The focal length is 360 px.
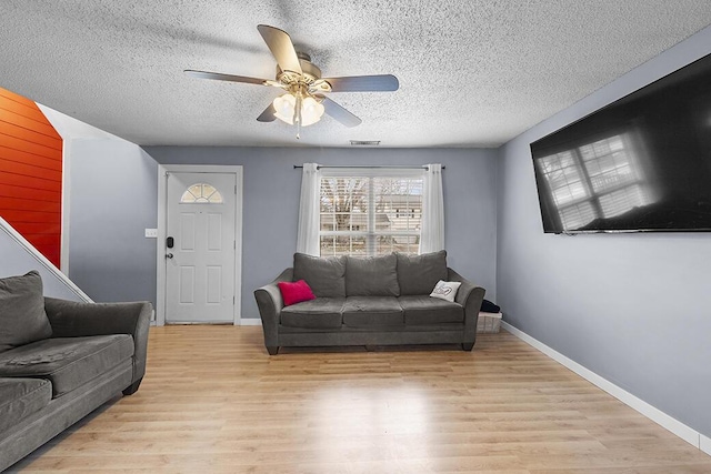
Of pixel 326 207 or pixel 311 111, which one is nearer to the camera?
pixel 311 111

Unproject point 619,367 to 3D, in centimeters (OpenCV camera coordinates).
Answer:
(199, 99, 270)

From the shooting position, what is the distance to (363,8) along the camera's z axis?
192cm

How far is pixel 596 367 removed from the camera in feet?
9.68

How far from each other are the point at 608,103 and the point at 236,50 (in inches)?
109

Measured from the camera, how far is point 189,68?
263 centimetres

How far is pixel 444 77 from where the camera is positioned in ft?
8.95

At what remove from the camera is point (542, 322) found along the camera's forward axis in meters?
3.75

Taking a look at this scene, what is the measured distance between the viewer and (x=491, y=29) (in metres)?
2.10

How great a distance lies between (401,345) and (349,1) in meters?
3.16

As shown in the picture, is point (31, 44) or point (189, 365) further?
point (189, 365)

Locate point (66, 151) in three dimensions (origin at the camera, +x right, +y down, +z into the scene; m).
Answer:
(-3.83, -1.13, 4.75)

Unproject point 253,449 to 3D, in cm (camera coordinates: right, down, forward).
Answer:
(-58, 121, 204)

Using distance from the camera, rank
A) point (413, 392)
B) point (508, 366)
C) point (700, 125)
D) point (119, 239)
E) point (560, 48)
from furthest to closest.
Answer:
point (119, 239), point (508, 366), point (413, 392), point (560, 48), point (700, 125)

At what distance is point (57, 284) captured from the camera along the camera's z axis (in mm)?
3693

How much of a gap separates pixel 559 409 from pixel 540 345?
4.39ft

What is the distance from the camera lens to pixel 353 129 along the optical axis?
4043mm

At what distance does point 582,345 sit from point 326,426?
2340 millimetres

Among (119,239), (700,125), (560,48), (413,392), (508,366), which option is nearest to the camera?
(700,125)

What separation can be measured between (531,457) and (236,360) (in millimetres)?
2619

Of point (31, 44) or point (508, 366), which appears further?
point (508, 366)

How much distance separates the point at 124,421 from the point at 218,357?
123 cm

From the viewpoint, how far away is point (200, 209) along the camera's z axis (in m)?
4.83
